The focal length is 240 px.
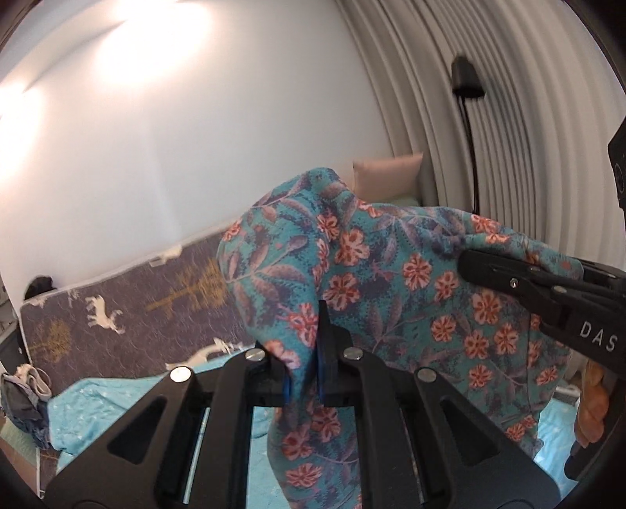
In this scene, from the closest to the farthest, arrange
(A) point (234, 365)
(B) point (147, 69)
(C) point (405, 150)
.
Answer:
(A) point (234, 365) < (B) point (147, 69) < (C) point (405, 150)

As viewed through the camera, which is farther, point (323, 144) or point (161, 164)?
point (323, 144)

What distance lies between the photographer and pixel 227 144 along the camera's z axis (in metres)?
0.934

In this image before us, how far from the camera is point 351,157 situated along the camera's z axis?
3.738ft

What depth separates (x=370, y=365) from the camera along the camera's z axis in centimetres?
6.9

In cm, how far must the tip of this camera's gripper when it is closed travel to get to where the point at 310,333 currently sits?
4.2

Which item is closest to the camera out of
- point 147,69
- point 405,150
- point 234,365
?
point 234,365

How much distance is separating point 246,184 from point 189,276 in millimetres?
455

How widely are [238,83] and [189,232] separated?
0.708 metres

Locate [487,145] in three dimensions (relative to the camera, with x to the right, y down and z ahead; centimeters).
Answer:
(74.7, -41.3, 69.4)

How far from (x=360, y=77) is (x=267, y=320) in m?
1.415

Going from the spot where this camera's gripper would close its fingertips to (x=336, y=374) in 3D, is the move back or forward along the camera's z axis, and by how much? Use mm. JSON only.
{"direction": "back", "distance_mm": 60}

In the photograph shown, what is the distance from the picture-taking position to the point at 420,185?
43.84 inches

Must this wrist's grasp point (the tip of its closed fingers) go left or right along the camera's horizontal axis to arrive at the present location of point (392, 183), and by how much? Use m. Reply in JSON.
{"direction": "right", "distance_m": 0.405}

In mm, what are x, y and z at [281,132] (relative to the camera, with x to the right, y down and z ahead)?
(-97, -520, 1001)

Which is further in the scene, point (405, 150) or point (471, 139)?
point (405, 150)

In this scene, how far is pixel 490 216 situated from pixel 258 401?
43.81 inches

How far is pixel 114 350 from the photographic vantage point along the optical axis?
643 mm

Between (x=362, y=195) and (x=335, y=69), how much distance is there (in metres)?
0.710

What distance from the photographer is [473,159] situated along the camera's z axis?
777mm

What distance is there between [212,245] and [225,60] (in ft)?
2.809

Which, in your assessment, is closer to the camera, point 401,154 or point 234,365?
point 234,365

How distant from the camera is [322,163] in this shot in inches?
43.15

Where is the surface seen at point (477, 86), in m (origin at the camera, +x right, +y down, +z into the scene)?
(0.552, -0.509, 0.477)

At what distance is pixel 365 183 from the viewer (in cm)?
99.0

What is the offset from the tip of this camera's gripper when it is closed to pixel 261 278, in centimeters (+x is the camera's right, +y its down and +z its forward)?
(-1.6, -2.2, -3.4)

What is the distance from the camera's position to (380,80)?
3.342 feet
